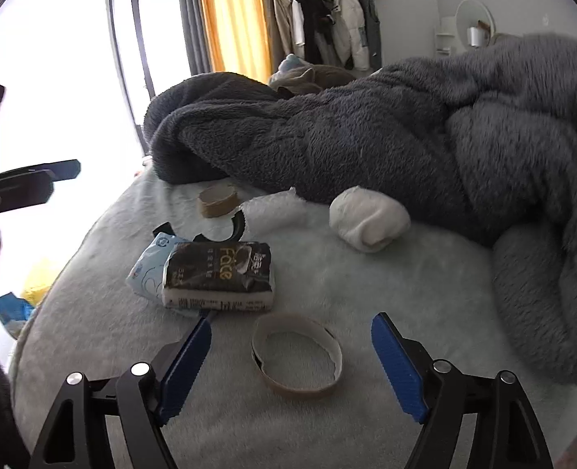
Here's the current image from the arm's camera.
### Compute the depth of the spot at (155, 190) in camera coordinates.
a) 36 cm
b) 24 cm
c) 16 cm
a)

### How far are the spot at (319, 43) and the spot at (412, 267) from each other?
a) 117 cm
b) 185 cm
b)

### The spot at (207, 116) is how far from the camera?
a) 30 cm
b) 16 cm
a)

### For this image, determine the depth of the spot at (324, 316).
a) 33 cm
b) 3 cm
c) 7 cm
d) 15 cm
d)

### camera to the spot at (267, 455) distance pls
a) 4 cm
b) 18 cm
c) 9 cm
c)

